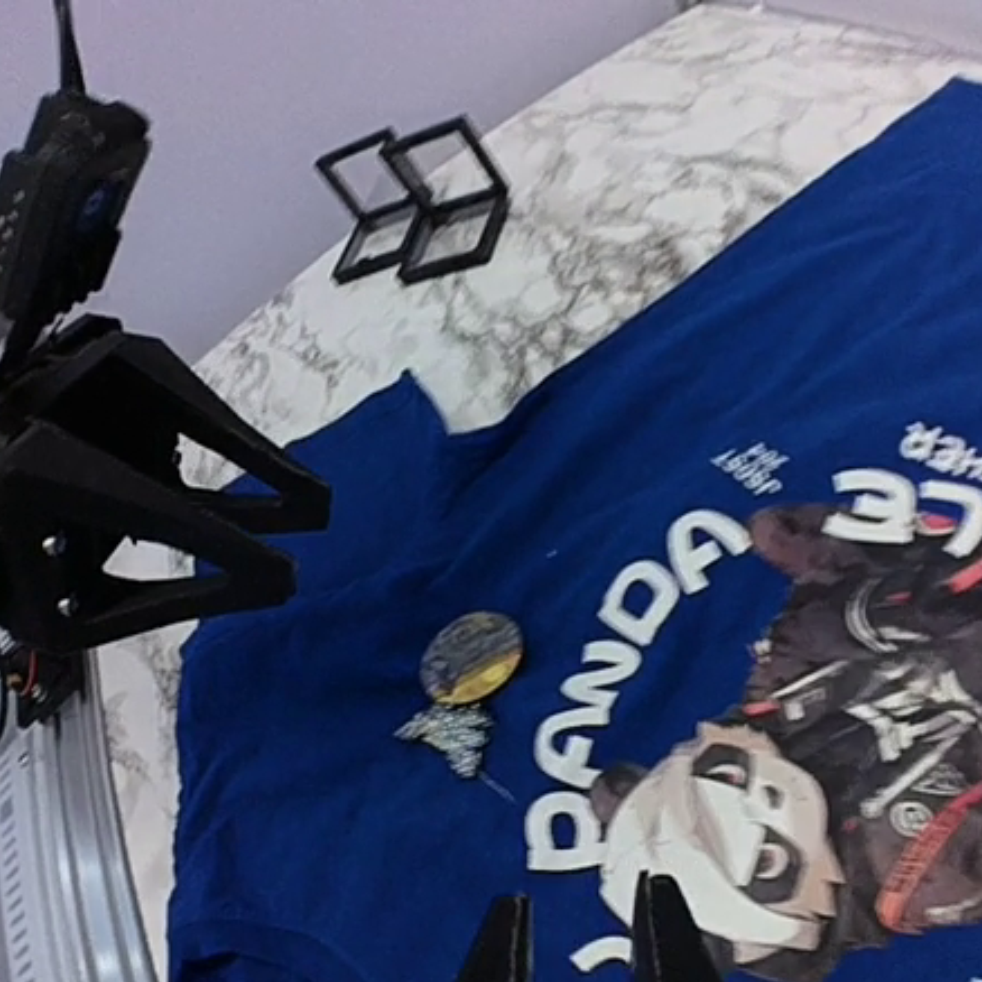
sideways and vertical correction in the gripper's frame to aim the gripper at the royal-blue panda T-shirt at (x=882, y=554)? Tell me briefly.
Move the gripper 4.6 inches right and 1.3 inches down.
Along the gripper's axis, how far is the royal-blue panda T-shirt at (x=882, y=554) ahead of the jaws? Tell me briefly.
Approx. 6.6 inches.
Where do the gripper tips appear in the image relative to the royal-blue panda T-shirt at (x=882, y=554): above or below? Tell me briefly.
In the image, the gripper tips are below the royal-blue panda T-shirt at (x=882, y=554).
